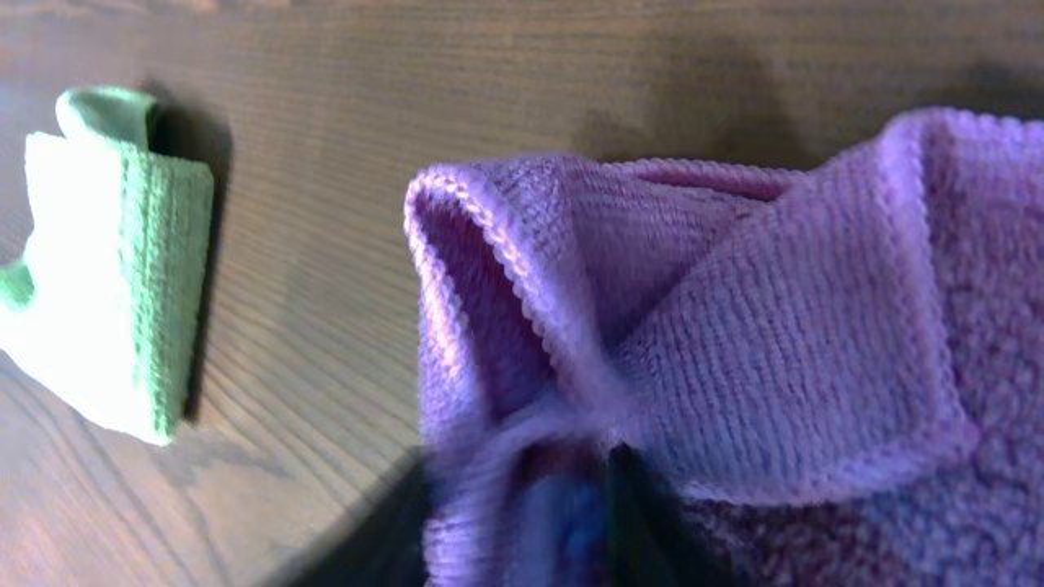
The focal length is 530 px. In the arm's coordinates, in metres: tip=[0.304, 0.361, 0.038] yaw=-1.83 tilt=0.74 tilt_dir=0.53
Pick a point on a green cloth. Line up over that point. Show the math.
Green cloth: pixel (103, 282)
Going straight down, the gripper lands at: (516, 485)
Offset right in the picture ~ -0.215 m
Offset up in the picture ~ 0.046 m
Picture right, in the arm's axes = (cos(yaw), sin(yaw)) = (cos(-1.83), sin(-1.83)) = (-0.256, -0.967)
Picture up, in the arm's axes = (-sin(yaw), cos(yaw)) = (0.967, -0.256)
Move = offset right * picture right + offset up * picture up = -0.215 * (-0.256, -0.967) + 0.046 * (0.967, -0.256) = (0.100, 0.196) m
Goal = tip + move = (0.304, 0.361) + (0.100, 0.196) = (0.404, 0.557) m
Distance to move = sqrt(0.100**2 + 0.196**2) = 0.220 m
Lined up before the move (within 0.02 m)? 0.220 >= 0.02, so no
